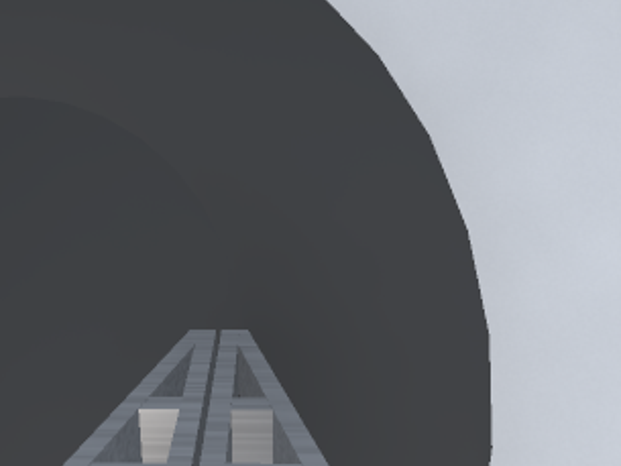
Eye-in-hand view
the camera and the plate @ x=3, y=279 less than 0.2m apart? Yes
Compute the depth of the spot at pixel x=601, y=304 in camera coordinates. Approx. 0.132m
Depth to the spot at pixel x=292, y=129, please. Approx. 0.131m
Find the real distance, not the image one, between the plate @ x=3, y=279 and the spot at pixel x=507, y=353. Approx. 0.109m
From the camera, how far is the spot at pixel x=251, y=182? Approx. 0.135m
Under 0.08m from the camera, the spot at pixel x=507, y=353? No
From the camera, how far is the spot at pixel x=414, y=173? Approx. 0.123m
